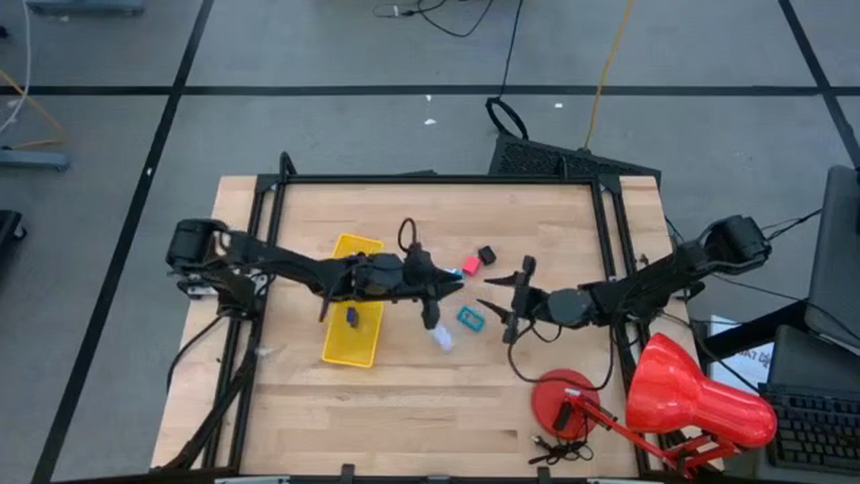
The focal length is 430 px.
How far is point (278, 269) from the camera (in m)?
0.714
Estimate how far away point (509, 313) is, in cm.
86.0
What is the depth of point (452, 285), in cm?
85.0
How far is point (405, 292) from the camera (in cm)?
81.3
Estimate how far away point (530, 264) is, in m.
0.856
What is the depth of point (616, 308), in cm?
78.6
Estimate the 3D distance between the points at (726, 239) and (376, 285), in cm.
58.6
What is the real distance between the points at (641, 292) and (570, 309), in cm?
13.3
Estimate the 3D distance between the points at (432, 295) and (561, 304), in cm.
23.4
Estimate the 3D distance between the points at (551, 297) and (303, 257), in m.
0.475
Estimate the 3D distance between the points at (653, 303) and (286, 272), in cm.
71.9
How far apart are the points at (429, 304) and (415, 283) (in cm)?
4.7
